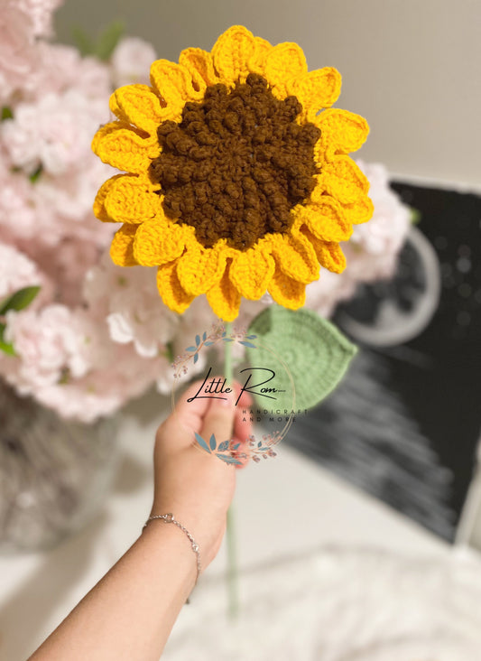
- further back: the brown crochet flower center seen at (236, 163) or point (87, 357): point (87, 357)
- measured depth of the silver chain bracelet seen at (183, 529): 48.2 cm
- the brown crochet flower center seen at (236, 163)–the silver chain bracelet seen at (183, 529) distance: 25.0 cm
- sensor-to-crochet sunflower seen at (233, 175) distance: 42.6 cm
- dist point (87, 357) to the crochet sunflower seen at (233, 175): 24.1 cm
